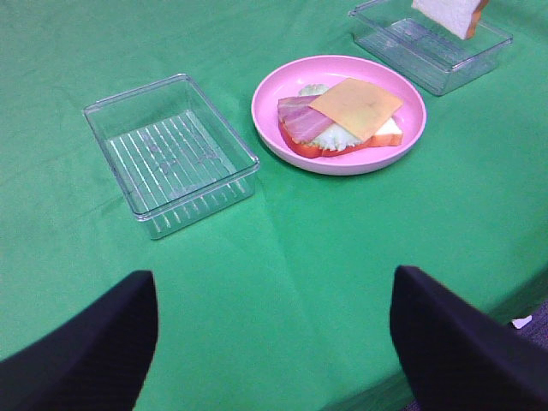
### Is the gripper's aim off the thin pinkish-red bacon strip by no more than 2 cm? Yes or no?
No

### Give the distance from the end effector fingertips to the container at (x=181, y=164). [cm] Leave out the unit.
39.6

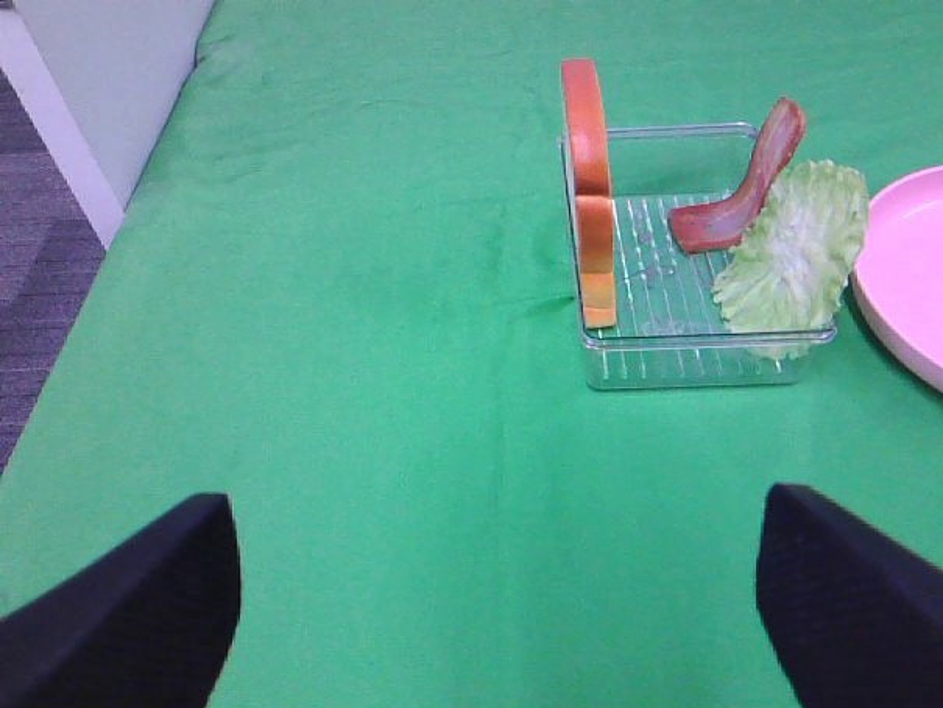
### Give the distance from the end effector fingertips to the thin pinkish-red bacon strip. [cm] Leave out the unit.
44.0

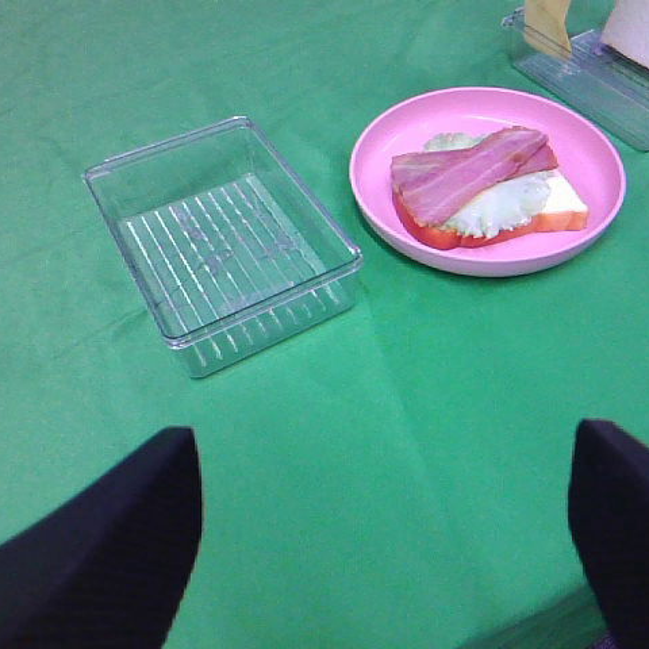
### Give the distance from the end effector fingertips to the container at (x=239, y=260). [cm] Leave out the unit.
39.6

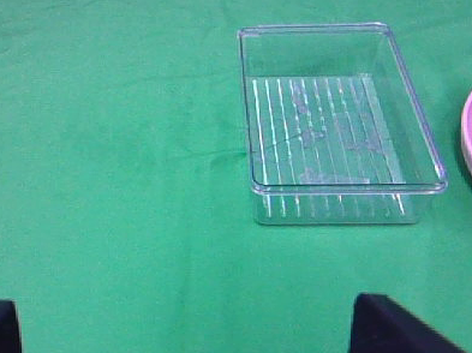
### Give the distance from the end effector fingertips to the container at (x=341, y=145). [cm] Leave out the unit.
40.1

